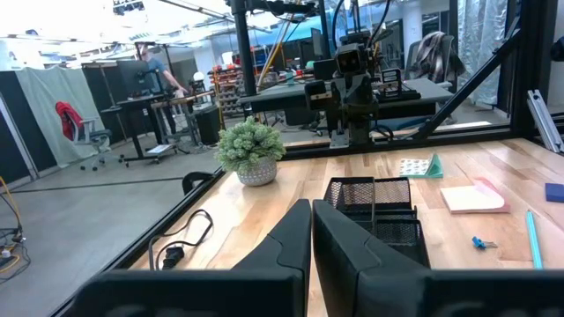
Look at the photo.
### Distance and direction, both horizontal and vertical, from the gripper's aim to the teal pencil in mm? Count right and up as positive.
(289, -160)

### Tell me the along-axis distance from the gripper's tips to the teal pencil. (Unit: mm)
186

